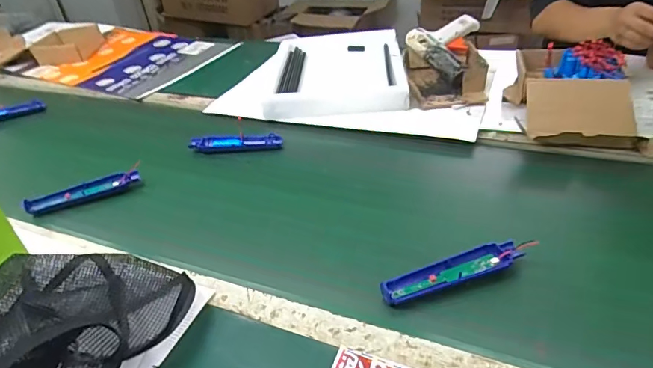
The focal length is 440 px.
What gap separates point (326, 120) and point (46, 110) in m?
0.716

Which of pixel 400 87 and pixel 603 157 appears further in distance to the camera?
pixel 400 87

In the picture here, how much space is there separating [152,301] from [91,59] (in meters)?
1.060

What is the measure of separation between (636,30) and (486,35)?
53.11 inches

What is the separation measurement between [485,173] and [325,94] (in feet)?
1.174

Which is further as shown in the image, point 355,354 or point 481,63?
point 481,63

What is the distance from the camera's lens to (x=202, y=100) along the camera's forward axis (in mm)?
988

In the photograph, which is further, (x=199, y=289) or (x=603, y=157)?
(x=603, y=157)

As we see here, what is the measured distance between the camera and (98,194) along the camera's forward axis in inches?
28.77

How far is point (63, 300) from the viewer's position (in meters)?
0.480

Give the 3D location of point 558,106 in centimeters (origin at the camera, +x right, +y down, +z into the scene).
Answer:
(39.6, -13.2, 75.2)

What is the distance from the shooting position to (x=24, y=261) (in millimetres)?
496

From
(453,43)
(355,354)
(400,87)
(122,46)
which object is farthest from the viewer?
(122,46)

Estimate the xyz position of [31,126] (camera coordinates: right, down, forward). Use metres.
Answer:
(-0.696, -0.135, 1.041)

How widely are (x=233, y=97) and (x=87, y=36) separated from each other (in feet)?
2.585

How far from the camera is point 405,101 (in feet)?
2.736

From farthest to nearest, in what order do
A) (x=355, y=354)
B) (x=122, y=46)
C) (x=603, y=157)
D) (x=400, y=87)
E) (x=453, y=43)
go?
(x=122, y=46)
(x=453, y=43)
(x=400, y=87)
(x=603, y=157)
(x=355, y=354)

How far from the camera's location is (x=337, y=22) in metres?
2.559

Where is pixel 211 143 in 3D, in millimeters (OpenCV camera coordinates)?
(-214, -76, 819)

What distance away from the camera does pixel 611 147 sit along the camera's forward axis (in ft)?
2.245

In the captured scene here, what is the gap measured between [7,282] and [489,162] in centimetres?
69.1

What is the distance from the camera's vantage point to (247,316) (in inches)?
19.53

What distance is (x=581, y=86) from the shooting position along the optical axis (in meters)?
0.775
